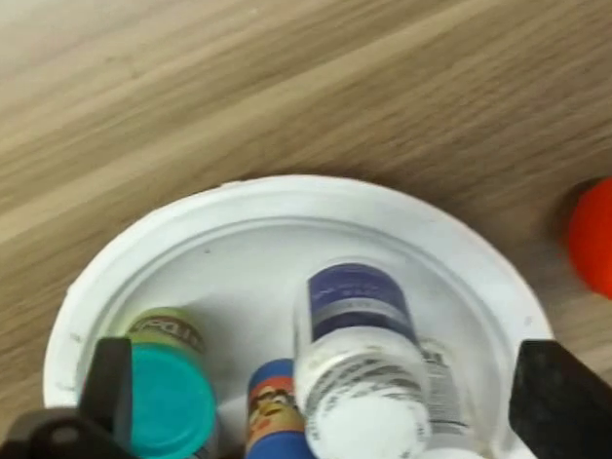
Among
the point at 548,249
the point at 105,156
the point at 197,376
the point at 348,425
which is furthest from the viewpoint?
the point at 548,249

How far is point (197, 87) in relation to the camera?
0.893 feet

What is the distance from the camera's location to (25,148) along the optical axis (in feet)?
0.910

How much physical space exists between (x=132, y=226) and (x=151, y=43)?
6.9cm

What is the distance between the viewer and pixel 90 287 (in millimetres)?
281

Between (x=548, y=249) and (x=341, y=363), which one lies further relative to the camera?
(x=548, y=249)

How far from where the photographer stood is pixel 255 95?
27.5cm

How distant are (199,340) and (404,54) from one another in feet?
0.455

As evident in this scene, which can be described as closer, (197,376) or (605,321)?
(197,376)

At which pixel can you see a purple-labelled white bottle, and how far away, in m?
(357, 299), 0.265 m

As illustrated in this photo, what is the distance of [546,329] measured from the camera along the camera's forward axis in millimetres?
293

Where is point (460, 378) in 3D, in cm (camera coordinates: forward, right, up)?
(30.5, 6.2, -6.2)

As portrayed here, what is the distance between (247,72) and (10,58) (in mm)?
91

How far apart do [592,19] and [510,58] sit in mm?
29

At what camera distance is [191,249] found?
290mm

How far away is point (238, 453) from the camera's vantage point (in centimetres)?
33.3

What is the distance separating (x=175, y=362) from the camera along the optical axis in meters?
0.259

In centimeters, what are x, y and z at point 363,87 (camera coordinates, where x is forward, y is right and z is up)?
(27.6, 2.0, 5.3)
